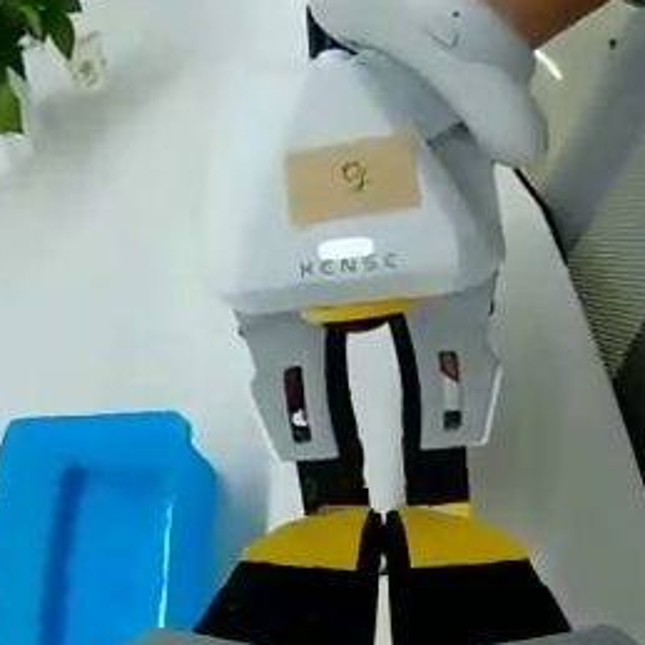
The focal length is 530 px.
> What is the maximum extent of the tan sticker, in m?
0.025 m
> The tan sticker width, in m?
0.014 m
